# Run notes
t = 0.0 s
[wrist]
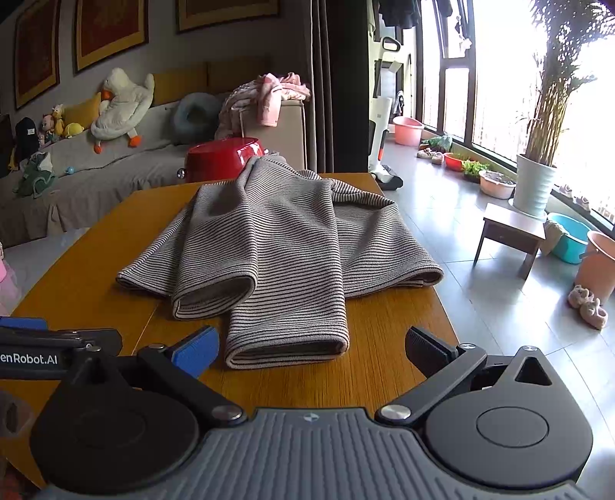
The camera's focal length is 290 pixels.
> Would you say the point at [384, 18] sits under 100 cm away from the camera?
no
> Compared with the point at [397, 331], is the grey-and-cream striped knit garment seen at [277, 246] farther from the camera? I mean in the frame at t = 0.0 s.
yes
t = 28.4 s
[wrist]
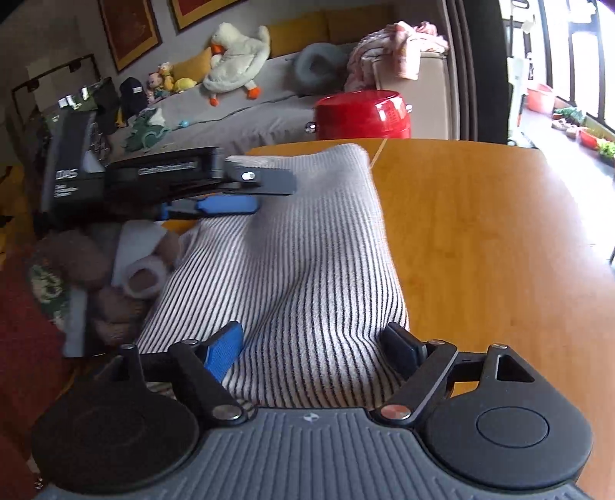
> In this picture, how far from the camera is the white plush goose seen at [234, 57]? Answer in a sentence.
That's 142 cm.
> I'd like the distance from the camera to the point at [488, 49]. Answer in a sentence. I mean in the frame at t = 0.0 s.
The depth is 178 cm.
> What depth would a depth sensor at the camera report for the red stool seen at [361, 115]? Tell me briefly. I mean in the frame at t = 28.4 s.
Around 60 cm.
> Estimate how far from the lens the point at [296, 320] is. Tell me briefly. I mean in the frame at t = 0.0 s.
Estimated at 21 cm.
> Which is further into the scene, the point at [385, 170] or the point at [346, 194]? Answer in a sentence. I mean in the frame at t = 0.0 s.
The point at [385, 170] is the more distant one.
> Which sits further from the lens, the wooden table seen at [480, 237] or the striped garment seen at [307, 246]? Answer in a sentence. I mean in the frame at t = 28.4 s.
I think the wooden table.
